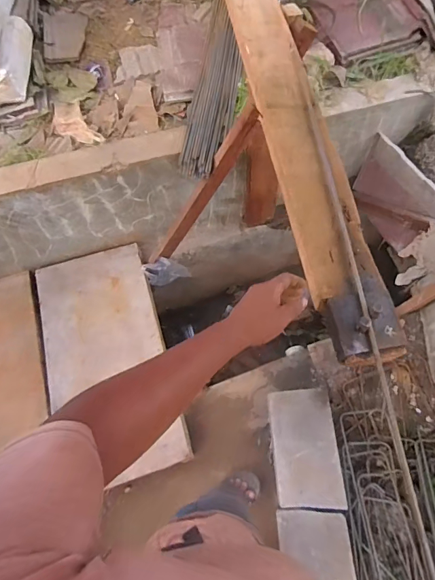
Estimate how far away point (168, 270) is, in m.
1.614
